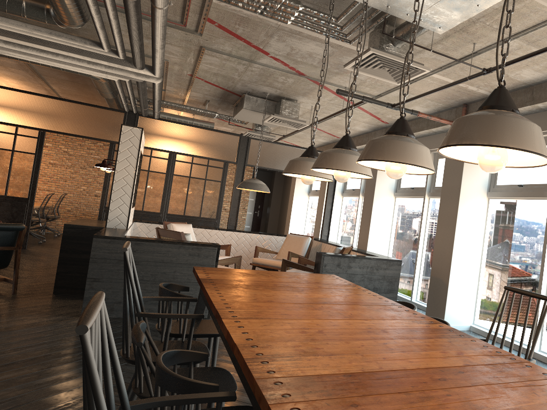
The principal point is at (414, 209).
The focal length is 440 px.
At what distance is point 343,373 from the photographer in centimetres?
148

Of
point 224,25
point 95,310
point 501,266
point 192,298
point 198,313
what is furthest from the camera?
point 501,266

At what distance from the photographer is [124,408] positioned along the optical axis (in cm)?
121

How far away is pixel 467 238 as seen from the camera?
6019 millimetres

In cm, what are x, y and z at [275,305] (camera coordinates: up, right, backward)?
(-52, -74, -239)

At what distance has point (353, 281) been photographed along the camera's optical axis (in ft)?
19.2

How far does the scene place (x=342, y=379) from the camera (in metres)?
1.42

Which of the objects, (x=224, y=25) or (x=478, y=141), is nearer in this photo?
(x=478, y=141)

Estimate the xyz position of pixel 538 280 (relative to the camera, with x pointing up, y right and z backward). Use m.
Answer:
(-0.84, 1.47, -5.28)

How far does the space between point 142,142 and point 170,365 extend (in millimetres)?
5247

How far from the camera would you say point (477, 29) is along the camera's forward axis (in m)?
3.90

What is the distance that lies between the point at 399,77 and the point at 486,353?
119 inches

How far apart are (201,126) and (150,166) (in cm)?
130

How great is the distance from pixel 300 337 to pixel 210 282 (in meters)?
1.31

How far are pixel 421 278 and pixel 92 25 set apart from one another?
555 centimetres

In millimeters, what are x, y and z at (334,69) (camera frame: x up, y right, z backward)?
(1719, -986, -5461)

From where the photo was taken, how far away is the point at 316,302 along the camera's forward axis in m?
2.60

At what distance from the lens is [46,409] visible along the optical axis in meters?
2.54

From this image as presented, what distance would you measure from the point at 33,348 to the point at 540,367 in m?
3.83

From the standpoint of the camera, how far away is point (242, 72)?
6.07 meters

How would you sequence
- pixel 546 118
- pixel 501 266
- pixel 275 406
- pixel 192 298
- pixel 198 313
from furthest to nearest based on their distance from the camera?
1. pixel 501 266
2. pixel 546 118
3. pixel 198 313
4. pixel 192 298
5. pixel 275 406

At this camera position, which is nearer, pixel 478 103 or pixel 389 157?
pixel 389 157

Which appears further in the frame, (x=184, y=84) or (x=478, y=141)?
(x=184, y=84)
